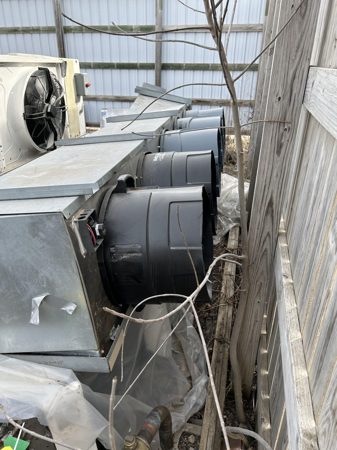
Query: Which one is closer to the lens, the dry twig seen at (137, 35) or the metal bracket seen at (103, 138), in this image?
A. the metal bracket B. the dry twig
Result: B. the dry twig
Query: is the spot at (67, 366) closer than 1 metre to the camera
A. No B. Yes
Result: A. No
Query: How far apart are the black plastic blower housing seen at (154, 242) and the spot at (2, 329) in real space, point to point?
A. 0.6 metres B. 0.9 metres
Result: B. 0.9 metres
